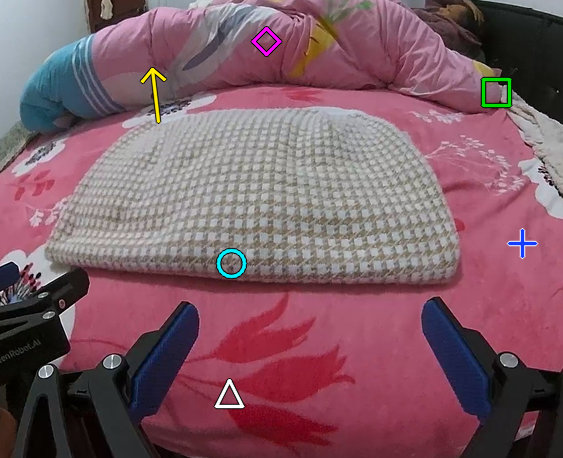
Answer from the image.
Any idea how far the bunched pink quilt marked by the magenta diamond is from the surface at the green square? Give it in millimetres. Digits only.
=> 616
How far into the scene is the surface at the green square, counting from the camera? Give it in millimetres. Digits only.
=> 501
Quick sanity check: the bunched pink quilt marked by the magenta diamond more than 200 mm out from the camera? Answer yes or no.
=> yes
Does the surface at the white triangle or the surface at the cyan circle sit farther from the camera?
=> surface at the cyan circle
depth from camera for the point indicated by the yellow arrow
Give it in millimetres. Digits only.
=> 587
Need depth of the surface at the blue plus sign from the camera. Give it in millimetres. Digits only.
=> 228
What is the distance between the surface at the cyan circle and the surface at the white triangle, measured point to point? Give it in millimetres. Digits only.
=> 98
